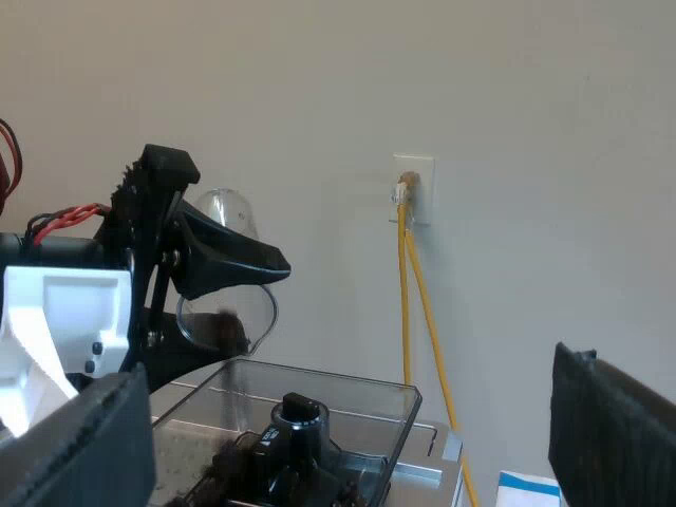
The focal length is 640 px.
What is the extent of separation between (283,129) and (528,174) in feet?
1.411

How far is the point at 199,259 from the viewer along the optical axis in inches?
12.12

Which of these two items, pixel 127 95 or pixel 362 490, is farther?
pixel 127 95

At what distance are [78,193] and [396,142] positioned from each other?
0.676 m

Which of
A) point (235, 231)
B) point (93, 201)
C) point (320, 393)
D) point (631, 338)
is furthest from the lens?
point (93, 201)

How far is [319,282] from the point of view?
1.218 metres

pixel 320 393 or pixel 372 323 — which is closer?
pixel 320 393

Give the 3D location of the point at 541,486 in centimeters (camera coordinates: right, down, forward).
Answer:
(25.3, 29.0, 85.0)

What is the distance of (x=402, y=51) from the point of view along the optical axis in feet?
3.451

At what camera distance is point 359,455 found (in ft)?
1.340

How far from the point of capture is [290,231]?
1206mm

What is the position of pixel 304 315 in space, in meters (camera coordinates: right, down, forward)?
(-0.083, 0.098, 1.248)

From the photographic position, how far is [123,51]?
1.201 meters

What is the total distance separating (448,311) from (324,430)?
0.802 metres

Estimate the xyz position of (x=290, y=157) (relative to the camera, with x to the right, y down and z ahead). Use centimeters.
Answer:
(-10.2, -19.3, 116.2)

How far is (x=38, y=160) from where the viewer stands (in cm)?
133.4

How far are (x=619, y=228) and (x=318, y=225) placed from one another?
509mm

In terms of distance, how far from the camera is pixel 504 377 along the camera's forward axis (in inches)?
45.76

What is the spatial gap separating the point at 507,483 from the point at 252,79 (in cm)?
77.4

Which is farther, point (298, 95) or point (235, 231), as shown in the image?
point (298, 95)

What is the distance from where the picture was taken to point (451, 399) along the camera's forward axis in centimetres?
121.4

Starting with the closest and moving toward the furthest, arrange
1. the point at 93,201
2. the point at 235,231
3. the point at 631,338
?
the point at 235,231, the point at 631,338, the point at 93,201

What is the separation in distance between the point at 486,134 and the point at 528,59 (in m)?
0.128
